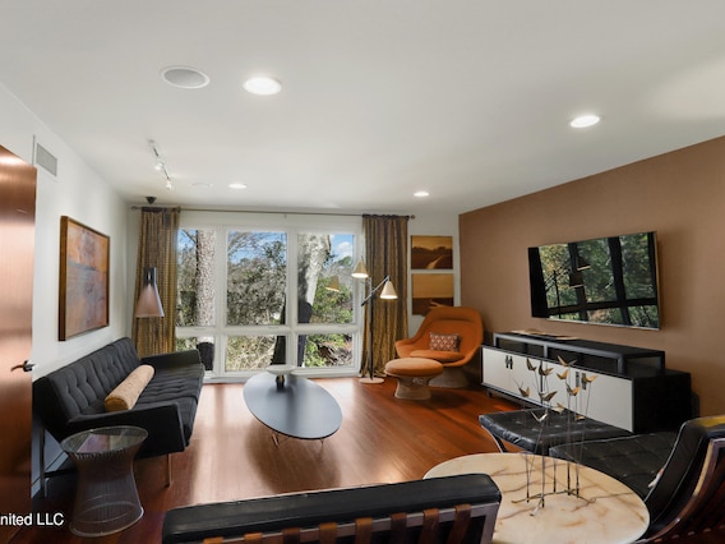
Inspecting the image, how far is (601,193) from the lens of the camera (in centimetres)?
429

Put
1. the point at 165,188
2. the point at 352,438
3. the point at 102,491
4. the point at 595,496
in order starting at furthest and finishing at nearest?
the point at 165,188 → the point at 352,438 → the point at 102,491 → the point at 595,496

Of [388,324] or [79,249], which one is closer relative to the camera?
[79,249]

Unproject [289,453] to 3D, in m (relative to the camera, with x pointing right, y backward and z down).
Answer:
(-0.56, -3.48, 1.39)

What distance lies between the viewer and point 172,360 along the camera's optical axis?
486 centimetres

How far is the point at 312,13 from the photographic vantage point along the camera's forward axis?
1740mm

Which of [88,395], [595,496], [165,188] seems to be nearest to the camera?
[595,496]

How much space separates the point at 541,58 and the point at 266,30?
1.25 m

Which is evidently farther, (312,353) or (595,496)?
(312,353)

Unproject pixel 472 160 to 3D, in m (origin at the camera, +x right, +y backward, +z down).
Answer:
(0.93, -3.83, -0.94)

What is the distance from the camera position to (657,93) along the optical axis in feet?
8.27

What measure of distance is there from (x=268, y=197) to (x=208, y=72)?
3199mm

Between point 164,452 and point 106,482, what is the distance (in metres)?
0.34

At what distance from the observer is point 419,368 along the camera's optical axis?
505 cm

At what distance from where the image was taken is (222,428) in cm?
408

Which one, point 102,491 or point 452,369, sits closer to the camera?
point 102,491

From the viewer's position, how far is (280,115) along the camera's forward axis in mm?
2801

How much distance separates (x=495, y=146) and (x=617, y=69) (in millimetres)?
1232

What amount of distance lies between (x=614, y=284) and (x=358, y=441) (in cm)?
264

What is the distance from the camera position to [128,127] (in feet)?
9.85

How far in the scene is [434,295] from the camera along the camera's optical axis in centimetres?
664

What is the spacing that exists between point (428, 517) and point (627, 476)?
5.20 ft

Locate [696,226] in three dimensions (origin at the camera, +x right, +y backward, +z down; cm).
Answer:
(251, -343, -34)
